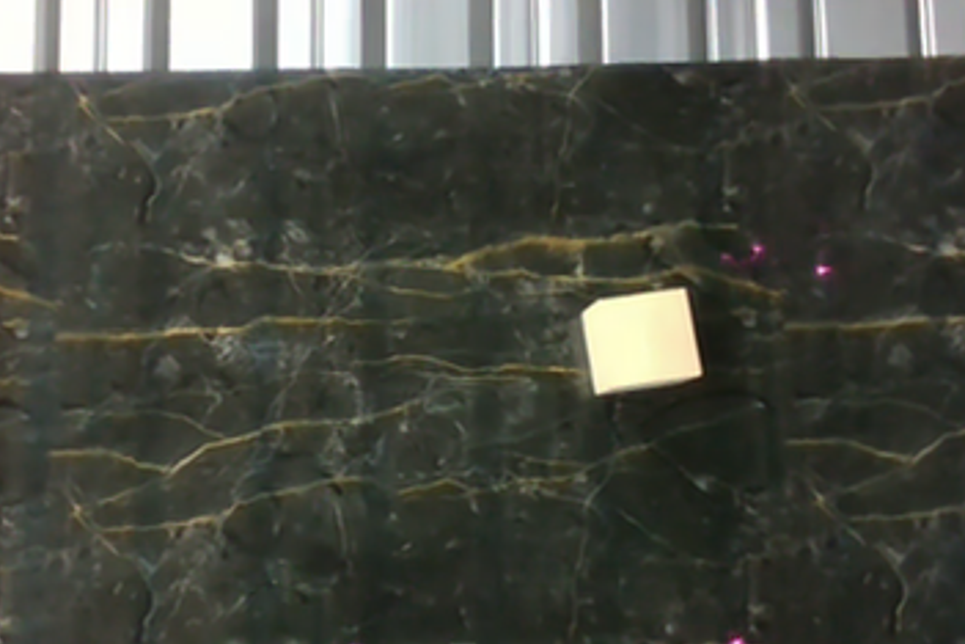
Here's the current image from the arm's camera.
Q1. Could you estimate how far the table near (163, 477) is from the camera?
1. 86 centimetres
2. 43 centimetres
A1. 2. 43 centimetres

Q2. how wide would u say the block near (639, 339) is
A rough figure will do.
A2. 4 centimetres

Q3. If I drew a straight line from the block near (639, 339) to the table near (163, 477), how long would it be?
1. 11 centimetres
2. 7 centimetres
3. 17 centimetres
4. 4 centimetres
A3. 3. 17 centimetres

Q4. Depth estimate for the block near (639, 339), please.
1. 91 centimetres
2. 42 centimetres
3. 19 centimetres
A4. 2. 42 centimetres

